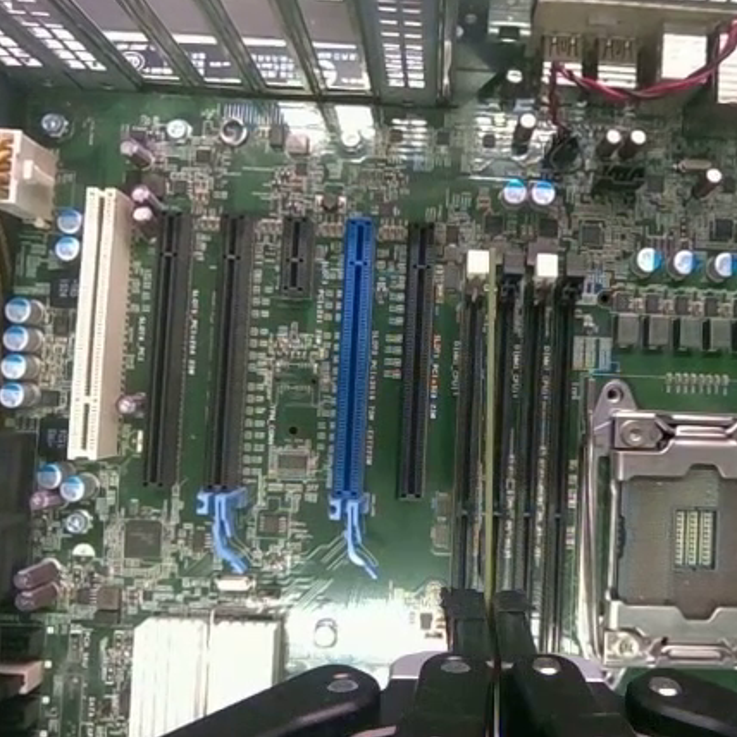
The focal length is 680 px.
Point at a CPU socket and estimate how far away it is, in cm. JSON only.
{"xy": [698, 575], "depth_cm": 22.7}
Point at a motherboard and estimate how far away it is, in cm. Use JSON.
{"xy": [353, 360], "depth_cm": 22.6}
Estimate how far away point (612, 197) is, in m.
0.23
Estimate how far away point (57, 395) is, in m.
0.22
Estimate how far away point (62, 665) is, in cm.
22.1
